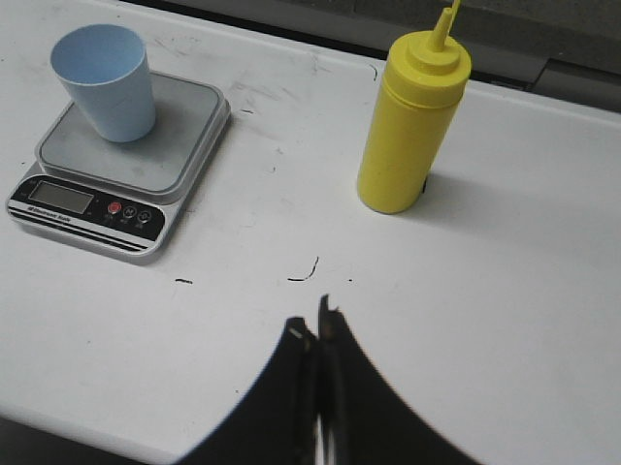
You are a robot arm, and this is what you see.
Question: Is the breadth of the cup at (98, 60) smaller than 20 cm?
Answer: Yes.

